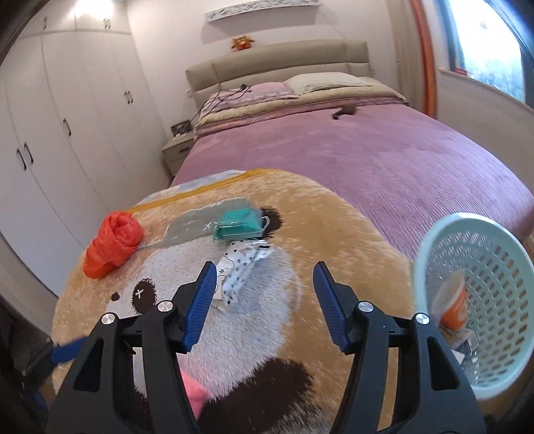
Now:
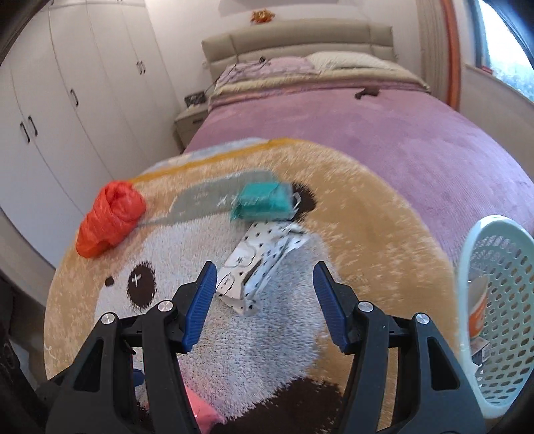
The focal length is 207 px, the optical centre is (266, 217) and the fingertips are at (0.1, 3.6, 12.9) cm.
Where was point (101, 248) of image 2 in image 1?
[107, 269]
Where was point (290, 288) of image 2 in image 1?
[260, 290]
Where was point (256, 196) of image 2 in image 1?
[233, 220]
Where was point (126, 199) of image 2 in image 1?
[127, 226]
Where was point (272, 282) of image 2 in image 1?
[246, 285]
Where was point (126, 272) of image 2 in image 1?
[130, 287]
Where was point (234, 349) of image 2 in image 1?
[219, 339]
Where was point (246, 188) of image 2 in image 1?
[226, 214]
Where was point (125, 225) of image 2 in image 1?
[127, 249]
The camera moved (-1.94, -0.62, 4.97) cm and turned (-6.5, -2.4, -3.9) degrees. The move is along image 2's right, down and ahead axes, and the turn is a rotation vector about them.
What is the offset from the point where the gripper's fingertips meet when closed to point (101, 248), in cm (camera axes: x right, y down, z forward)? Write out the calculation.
Same point in image 1: (107, 269)
Lens distortion: too large to triangulate
Estimated depth ≈ 20.6 cm
Right of the camera ≈ -21.9 cm
Down from the camera ≈ 4.1 cm
From the fingertips = (right, down, depth) - fingertips = (-21.9, 4.1, 20.6) - (0.1, 3.6, 12.9) = (-22.0, 0.5, 7.7) cm
Would the fingertips close on that exact spot? no
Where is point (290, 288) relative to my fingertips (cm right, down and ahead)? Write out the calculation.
Same point in image 1: (260, 290)
Lens distortion: too large to triangulate
Estimated depth ≈ 15.2 cm
Right of the camera ≈ 1.8 cm
Down from the camera ≈ 5.6 cm
From the fingertips = (right, down, depth) - fingertips = (1.8, 5.6, 15.2) - (0.1, 3.6, 12.9) = (1.7, 2.0, 2.3) cm
Would the fingertips close on that exact spot? no
